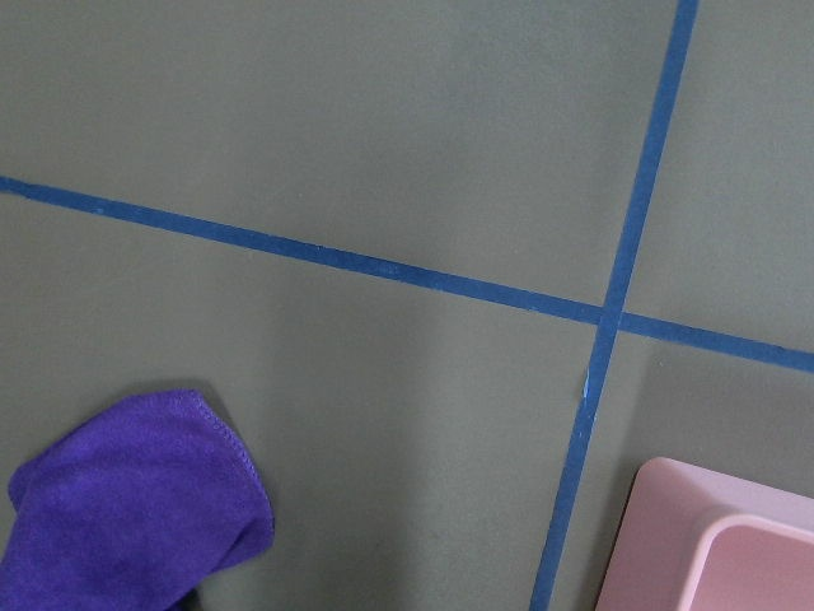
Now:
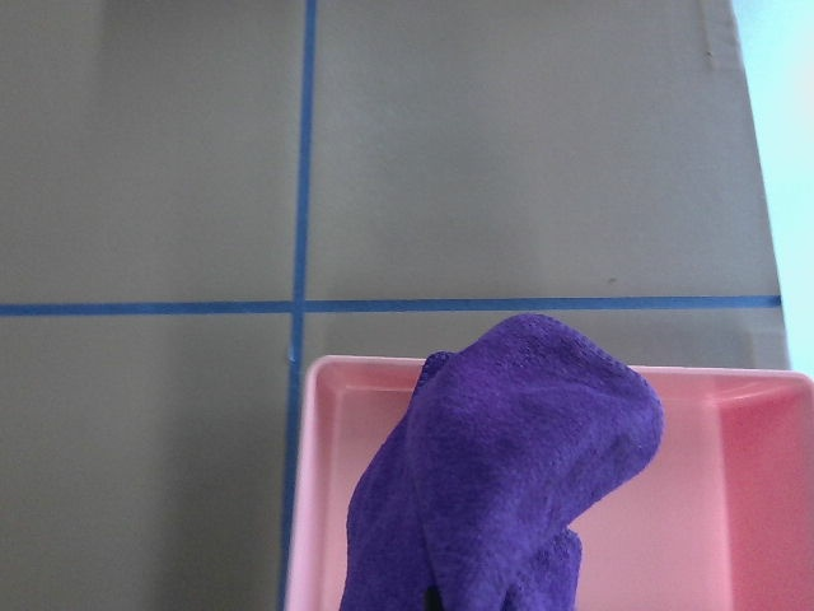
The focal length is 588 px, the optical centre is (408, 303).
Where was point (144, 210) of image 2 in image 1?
[407, 114]
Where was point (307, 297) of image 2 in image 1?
[626, 308]
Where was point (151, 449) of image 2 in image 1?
[372, 468]
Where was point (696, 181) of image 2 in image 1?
out of view
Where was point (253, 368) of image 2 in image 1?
[528, 393]
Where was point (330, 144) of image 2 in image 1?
[723, 57]
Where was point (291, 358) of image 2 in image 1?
[584, 392]
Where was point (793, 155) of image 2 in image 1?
out of view
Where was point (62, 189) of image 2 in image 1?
[291, 52]
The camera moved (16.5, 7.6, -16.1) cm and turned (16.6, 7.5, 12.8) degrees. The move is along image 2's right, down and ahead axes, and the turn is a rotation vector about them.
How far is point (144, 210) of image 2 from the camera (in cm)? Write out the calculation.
Match in image 1: (407, 114)
Lens distortion: small
Corrected for the turn = (407, 114) rotated by (-16.6, -7.5, -12.8) degrees = (310, 301)
Parallax in x = 310 - 144 = 166 px
Pixels from centre = 310 - 408 = -98 px
Depth = (focal length · move right - pixels from centre · move ahead) / parallax = (588 · 16.5 - (-98) · (-16.1)) / 166 = (9702 - 1577.8) / 166 = 8124.2 / 166 = 48.9 cm
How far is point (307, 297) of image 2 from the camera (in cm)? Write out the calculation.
Match in image 1: (626, 308)
Lens distortion: small
Corrected for the turn = (626, 308) rotated by (-16.6, -7.5, -12.8) degrees = (563, 438)
Parallax in x = 563 - 307 = 256 px
Pixels from centre = 563 - 408 = 155 px
Depth = (focal length · move right - pixels from centre · move ahead) / parallax = (588 · 16.5 - 155 · (-16.1)) / 256 = (9702 - (-2495.5)) / 256 = 12197.5 / 256 = 47.6 cm
